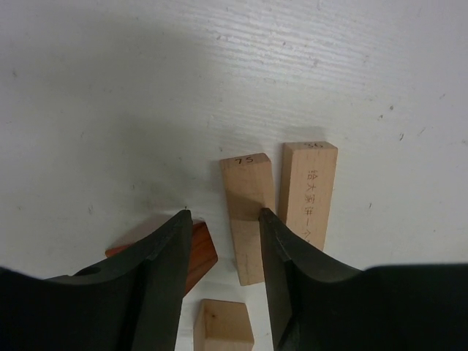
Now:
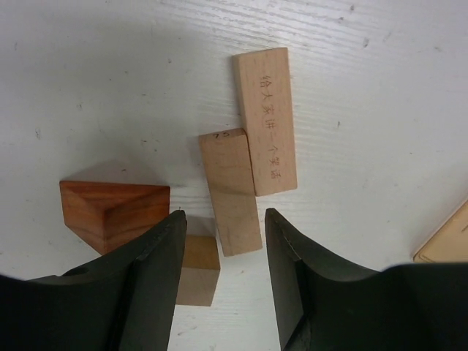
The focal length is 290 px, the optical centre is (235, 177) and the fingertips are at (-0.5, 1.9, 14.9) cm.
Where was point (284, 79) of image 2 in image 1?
[329, 174]
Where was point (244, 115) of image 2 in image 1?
[287, 198]
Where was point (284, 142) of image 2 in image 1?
[317, 229]
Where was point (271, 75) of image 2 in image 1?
[319, 170]
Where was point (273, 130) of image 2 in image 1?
[310, 217]
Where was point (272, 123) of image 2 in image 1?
[310, 210]
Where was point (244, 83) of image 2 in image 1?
[293, 173]
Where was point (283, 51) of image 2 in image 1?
[333, 151]
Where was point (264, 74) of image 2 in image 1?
[313, 168]
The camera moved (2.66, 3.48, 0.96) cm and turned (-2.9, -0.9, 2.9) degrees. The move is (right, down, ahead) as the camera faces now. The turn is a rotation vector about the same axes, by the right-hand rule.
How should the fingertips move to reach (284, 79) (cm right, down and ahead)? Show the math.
Same point in image 1: (329, 174)
Lens distortion: small
Without the rotation = (329, 174) rotated by (2.9, 0.9, -2.9) degrees = (334, 154)
Parallax in y = 154 - 79 = 75 px
Pixels from centre = 154 - 177 = -23 px
Depth = (focal length * move down - pixels from centre * move ahead) / parallax = (290 * 3.48 - (-23) * 0.96) / 75 = (1009.2 - (-22.08)) / 75 = 1031.28 / 75 = 13.8 cm
Right of the camera = (x - centre x) * depth / focal length = (284 - 235) * 13.8 / 290 = 2.3 cm
Down from the camera = (y - centre y) * depth / focal length = (79 - 177) * 13.8 / 290 = -4.7 cm
From the fingertips = (right, down, depth) - fingertips = (2.3, -4.7, 13.8) - (-0.5, 1.9, 14.9) = (2.8, -6.6, -1.1) cm
Would the fingertips close on that exact spot? no
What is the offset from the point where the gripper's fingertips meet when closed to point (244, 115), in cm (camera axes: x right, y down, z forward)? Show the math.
Same point in image 1: (287, 198)
Lens distortion: small
Without the rotation = (287, 198) rotated by (2.9, 0.9, -2.9) degrees = (292, 181)
Parallax in y = 181 - 115 = 66 px
Pixels from centre = 181 - 177 = 4 px
Depth = (focal length * move down - pixels from centre * move ahead) / parallax = (290 * 3.48 - 4 * 0.96) / 66 = (1009.2 - 3.84) / 66 = 1005.36 / 66 = 15.2 cm
Right of the camera = (x - centre x) * depth / focal length = (244 - 235) * 15.2 / 290 = 0.5 cm
Down from the camera = (y - centre y) * depth / focal length = (115 - 177) * 15.2 / 290 = -3.2 cm
From the fingertips = (right, down, depth) - fingertips = (0.5, -3.2, 15.2) - (-0.5, 1.9, 14.9) = (1.0, -5.1, 0.3) cm
Would the fingertips close on that exact spot? no
